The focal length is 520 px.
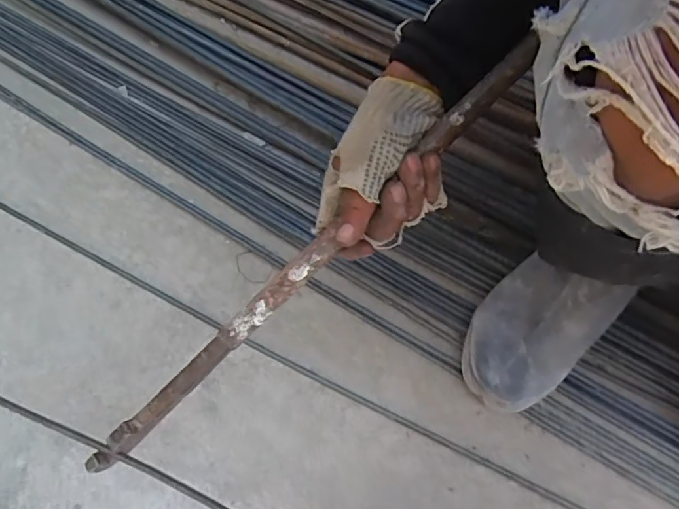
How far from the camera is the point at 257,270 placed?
598mm

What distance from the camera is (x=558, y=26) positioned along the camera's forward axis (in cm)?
19.6

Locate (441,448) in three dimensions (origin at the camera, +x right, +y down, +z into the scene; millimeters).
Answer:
(98, 188, 511)

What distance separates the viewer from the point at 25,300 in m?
0.569

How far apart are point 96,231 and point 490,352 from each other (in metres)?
0.469

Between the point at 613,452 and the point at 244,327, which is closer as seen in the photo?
the point at 244,327

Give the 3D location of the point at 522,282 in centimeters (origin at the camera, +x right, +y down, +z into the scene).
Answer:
(18.8, 2.9, 54.8)

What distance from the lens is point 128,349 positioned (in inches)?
21.59

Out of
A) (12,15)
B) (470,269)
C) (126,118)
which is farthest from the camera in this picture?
(12,15)

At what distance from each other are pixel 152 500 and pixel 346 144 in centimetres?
36.8

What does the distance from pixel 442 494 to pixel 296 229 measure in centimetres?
31.9

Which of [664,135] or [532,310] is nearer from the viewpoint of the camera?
[664,135]

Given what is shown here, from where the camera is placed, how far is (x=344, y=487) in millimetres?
491

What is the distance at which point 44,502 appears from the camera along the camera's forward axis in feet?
1.537

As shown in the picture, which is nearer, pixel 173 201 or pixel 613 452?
pixel 613 452

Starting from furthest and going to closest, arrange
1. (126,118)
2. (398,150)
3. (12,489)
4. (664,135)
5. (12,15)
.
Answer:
(12,15), (126,118), (12,489), (398,150), (664,135)

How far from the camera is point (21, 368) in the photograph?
0.528m

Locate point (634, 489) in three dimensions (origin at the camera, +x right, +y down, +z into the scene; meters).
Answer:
(0.275, 0.220, 0.501)

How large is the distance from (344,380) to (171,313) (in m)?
0.204

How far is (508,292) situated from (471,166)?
0.203 metres

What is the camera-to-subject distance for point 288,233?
61.9 centimetres

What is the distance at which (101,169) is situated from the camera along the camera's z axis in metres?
0.662

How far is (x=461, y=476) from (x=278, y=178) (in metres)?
0.394
